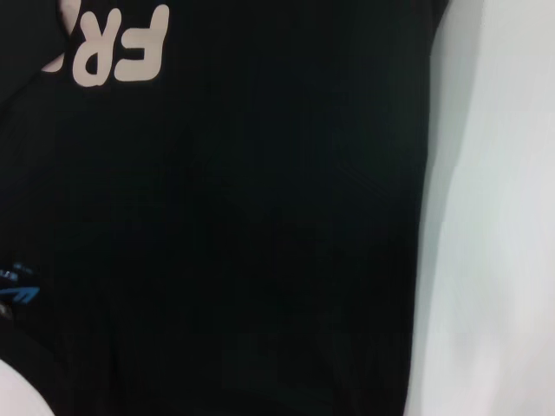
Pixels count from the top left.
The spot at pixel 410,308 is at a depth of 24 centimeters.
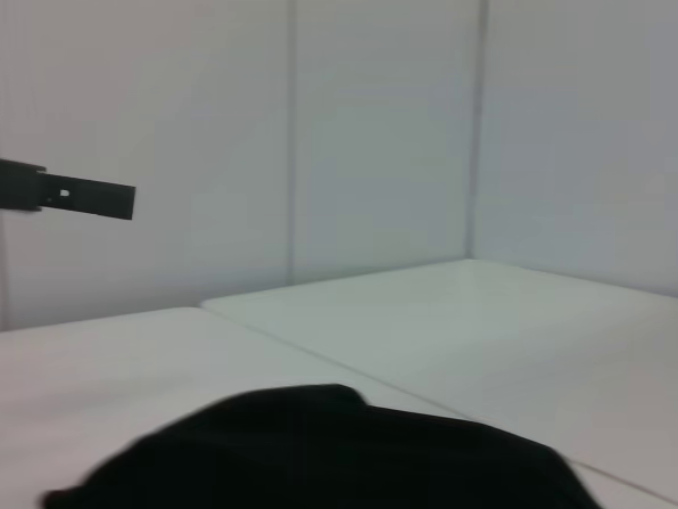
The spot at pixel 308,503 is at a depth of 42 centimeters.
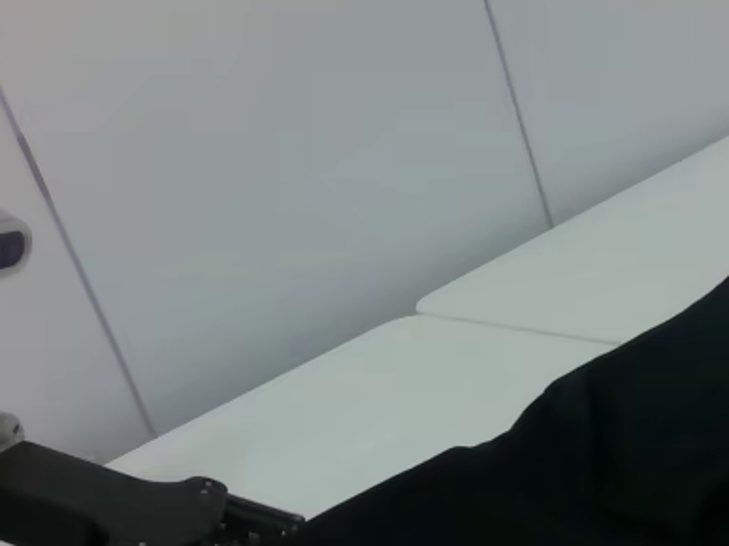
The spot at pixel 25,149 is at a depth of 83 centimeters.
